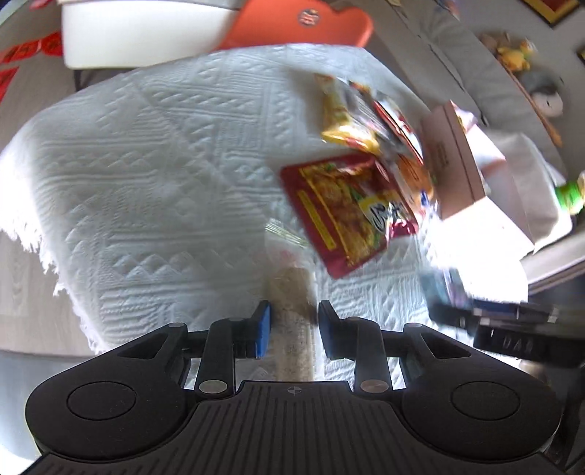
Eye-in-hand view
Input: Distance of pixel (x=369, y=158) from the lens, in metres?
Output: Somewhere near 0.269 m.
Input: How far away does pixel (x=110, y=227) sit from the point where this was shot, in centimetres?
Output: Its depth is about 14.4 cm.
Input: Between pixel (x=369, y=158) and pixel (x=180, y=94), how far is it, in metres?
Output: Approximately 0.197 m.
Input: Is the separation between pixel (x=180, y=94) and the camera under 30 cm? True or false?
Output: True
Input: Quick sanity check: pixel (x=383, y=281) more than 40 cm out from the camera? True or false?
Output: False
